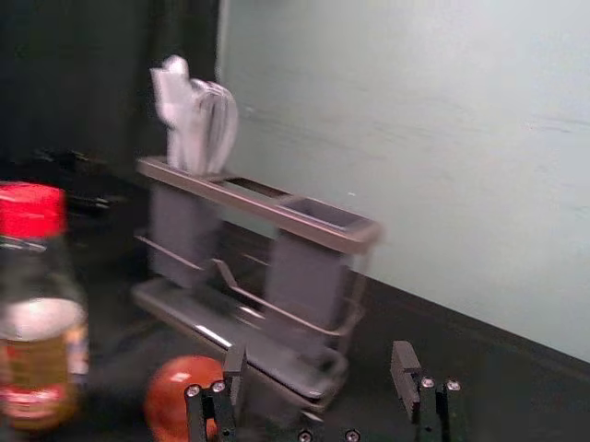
(1) Camera-to-pixel 118,75 range? Tell me briefly.
Solution: The distance from the camera to pixel 118,75 is 811 millimeters.
(2) Guess how far pixel 545,222 is from the lens. Tell me briefly.
Solution: In this image, the depth of pixel 545,222 is roughly 684 millimeters.
(3) I want to know how far pixel 30,325 is from the camera. Tell me briefly.
Solution: From where the picture was taken, pixel 30,325 is about 211 millimeters away.
(4) Next, the distance between pixel 258,279 and pixel 118,75. Tell me briefly.
Solution: A string stretched from pixel 258,279 to pixel 118,75 would measure 618 millimeters.
(5) Q: distance between pixel 115,181 and pixel 235,309? Tell me briefly.
Solution: The actual distance between pixel 115,181 and pixel 235,309 is close to 517 millimeters.
